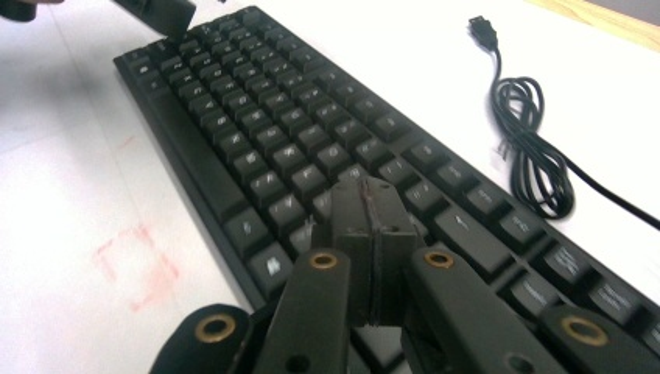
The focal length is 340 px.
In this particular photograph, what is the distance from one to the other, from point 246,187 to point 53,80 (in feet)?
0.708

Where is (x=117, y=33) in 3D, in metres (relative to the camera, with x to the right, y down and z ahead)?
(-0.195, -0.140, 0.309)

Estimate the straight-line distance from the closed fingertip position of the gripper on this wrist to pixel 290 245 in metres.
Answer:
0.051

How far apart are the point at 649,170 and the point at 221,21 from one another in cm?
31.8

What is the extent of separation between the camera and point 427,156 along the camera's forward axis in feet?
0.576

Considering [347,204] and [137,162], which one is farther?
[137,162]

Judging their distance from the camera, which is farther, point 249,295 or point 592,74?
point 592,74

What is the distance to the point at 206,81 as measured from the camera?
0.229 metres

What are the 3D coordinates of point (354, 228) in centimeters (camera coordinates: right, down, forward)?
(0.6, 1.0, 8.0)

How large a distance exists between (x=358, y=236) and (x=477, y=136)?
6.80 inches

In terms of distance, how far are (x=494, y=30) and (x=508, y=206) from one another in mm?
195

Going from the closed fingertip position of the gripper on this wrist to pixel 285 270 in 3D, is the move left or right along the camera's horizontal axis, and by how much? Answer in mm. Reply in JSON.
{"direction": "left", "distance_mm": 27}

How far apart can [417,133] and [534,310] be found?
104 mm

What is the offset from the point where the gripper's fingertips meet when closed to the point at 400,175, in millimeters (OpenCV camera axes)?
(27, -12, 56)

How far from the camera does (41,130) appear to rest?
230mm

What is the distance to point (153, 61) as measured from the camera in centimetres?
24.9

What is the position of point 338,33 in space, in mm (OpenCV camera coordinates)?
(8, -136, 300)

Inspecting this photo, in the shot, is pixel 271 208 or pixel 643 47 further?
pixel 643 47

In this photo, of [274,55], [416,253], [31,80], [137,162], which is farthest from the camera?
[31,80]

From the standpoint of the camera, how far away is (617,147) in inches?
8.35

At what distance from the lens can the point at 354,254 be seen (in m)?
0.078

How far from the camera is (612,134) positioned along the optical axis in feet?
0.717

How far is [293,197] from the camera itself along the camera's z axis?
0.542 feet

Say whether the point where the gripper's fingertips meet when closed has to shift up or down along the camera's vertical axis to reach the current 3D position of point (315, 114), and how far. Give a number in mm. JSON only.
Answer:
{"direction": "up", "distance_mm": 49}

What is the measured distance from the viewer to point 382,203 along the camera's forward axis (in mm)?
91

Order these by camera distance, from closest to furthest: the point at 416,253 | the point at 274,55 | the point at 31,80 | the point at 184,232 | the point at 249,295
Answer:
the point at 416,253, the point at 249,295, the point at 184,232, the point at 274,55, the point at 31,80

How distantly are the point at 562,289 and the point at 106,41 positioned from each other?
14.85 inches
